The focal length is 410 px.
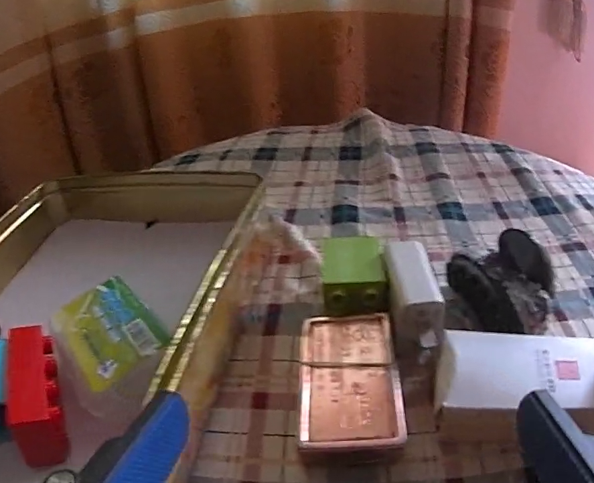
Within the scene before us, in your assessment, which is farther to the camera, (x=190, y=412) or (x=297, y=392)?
(x=297, y=392)

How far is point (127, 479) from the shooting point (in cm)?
7.3

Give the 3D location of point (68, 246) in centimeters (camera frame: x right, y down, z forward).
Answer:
(-17.9, 0.0, 28.5)

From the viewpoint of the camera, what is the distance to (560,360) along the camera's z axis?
144mm

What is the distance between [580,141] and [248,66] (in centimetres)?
79.4

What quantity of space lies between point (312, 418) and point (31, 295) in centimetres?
21.8

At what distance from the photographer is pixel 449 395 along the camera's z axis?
0.467 ft

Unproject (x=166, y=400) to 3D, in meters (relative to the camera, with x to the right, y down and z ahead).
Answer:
(-0.036, 0.041, 0.100)

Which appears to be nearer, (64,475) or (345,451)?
(64,475)

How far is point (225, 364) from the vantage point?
7.64 inches

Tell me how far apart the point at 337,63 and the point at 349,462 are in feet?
1.97

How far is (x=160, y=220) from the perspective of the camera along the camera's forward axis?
11.75 inches

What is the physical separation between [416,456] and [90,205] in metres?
0.29

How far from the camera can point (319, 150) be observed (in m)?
0.40

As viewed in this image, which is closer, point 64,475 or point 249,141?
point 64,475

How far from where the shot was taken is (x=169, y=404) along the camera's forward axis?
0.10m

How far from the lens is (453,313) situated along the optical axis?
212 millimetres

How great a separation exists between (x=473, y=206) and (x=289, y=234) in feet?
0.48

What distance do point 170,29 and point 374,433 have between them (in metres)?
0.66

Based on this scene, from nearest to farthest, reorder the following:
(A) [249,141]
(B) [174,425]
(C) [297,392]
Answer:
(B) [174,425] → (C) [297,392] → (A) [249,141]

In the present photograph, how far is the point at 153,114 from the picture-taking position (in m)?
0.65

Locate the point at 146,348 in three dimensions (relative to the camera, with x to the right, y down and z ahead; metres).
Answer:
(-0.066, 0.044, 0.164)

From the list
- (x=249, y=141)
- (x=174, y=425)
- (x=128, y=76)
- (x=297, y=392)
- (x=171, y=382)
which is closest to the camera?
(x=174, y=425)
